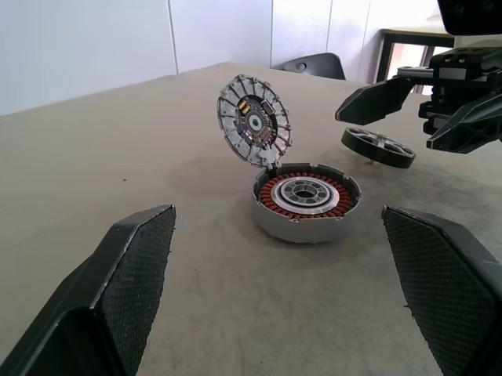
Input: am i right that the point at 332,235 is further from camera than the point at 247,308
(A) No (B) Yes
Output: B
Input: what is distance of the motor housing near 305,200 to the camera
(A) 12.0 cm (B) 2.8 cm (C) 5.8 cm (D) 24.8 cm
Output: D
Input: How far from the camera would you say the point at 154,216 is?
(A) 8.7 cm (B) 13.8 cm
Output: A
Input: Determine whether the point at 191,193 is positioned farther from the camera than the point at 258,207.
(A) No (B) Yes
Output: B
